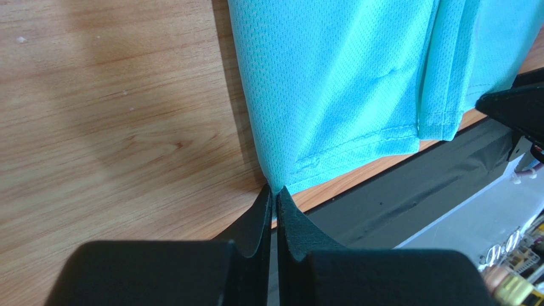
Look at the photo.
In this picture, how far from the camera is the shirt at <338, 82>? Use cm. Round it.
It's about 14 centimeters away.
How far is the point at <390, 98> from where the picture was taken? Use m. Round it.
It's about 0.16 meters away.
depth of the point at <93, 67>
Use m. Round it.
Estimated at 0.08 meters.
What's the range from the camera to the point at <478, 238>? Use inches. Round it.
It's about 19 inches away.
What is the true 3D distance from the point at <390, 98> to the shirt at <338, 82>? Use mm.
Close to 45 millimeters.
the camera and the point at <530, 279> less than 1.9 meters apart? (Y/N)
N.
